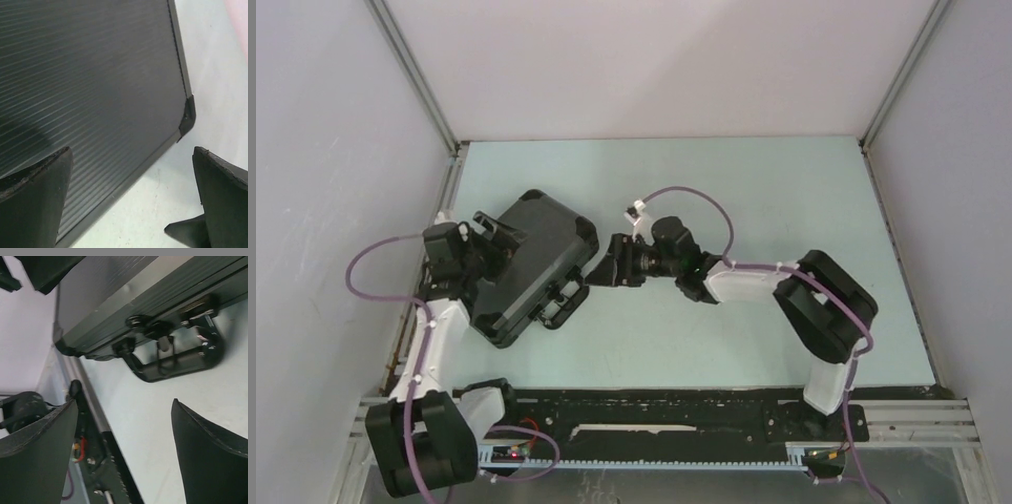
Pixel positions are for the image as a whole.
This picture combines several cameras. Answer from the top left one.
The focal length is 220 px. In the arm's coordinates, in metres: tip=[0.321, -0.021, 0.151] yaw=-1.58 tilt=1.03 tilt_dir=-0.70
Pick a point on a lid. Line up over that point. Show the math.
Lid: at (43, 77)
Spot straight below the gripper: (92, 141)
Gap right in the image: about -0.037 m
Gap up in the image: about 0.049 m
Image right, in the arm's axes = (cos(yaw), sin(yaw)) = (cos(-1.58), sin(-1.58)) = (-0.009, -1.000)
Image up, in the arm's axes = (-sin(yaw), cos(yaw)) = (1.000, -0.009)
Move = gap right * image right + gap up * image up = -0.037 * (-0.009, -1.000) + 0.049 * (1.000, -0.009) = (0.049, 0.037) m
Goal = tip + move = (0.321, -0.021) + (0.049, 0.037) = (0.370, 0.016) m
Length of the move = sqrt(0.049^2 + 0.037^2) = 0.061 m
Lined up to begin with (within 0.02 m)? 0.061 >= 0.02, so no
